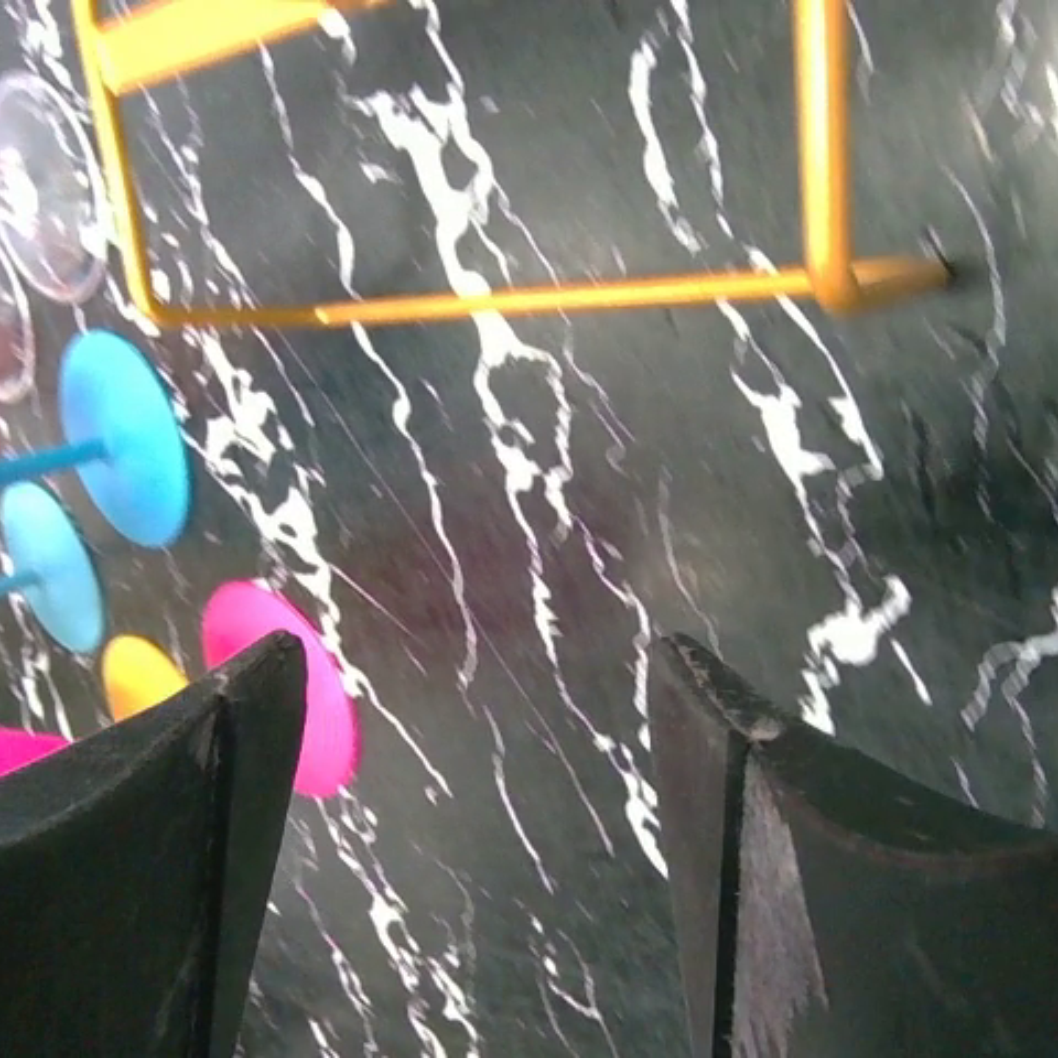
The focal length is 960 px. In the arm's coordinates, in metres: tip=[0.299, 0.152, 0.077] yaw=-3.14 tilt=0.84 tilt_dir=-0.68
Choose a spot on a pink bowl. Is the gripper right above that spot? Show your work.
Pink bowl: pixel (243, 611)
Going straight down, the gripper lands at: (684, 536)
Error right in the picture ≈ -0.157 m
Error up in the picture ≈ -0.066 m
Picture right, in the arm's axes = (cos(yaw), sin(yaw)) = (cos(-3.14), sin(-3.14)) = (-1.000, -0.002)
Picture up, in the arm's axes = (-sin(yaw), cos(yaw)) = (0.002, -1.000)
Move = error right × picture right + error up × picture up = -0.157 × (-1.000, -0.002) + (-0.066) × (0.002, -1.000) = (0.157, 0.066) m
New position = tip + move = (0.299, 0.152) + (0.157, 0.066) = (0.456, 0.218) m
Length of the move = √(0.157² + 0.066²) = 0.170 m
Lined up (within 0.02 m)? 0.170 ≥ 0.02, so no
